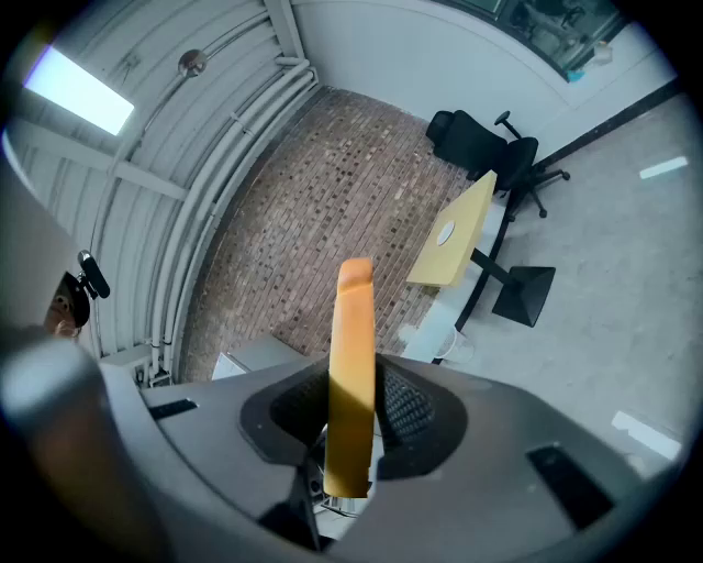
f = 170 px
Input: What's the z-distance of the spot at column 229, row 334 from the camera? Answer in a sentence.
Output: It's 1.5 m away.
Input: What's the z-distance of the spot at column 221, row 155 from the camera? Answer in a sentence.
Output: It's 1.1 m away.
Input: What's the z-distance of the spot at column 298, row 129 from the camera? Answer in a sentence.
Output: It's 1.4 m away.
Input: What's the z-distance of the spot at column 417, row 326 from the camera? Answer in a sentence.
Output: It's 1.4 m away.
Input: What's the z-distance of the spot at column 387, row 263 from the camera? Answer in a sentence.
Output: It's 1.4 m away.
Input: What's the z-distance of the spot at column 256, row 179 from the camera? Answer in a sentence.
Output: It's 1.4 m away.
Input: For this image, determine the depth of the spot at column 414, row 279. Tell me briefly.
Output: Close to 1.0 m.
